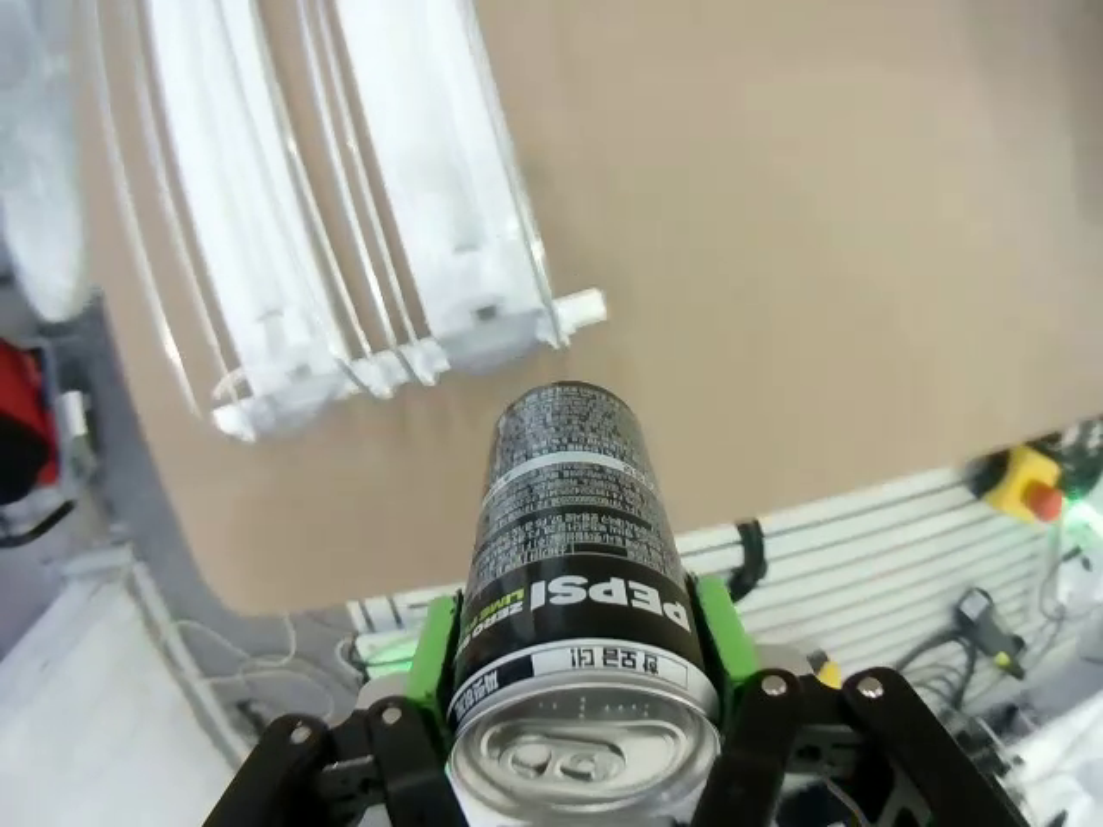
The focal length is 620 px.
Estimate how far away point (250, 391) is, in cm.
35.0
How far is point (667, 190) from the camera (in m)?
0.336
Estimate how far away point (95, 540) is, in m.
1.340
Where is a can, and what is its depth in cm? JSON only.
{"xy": [583, 707], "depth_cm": 10.1}
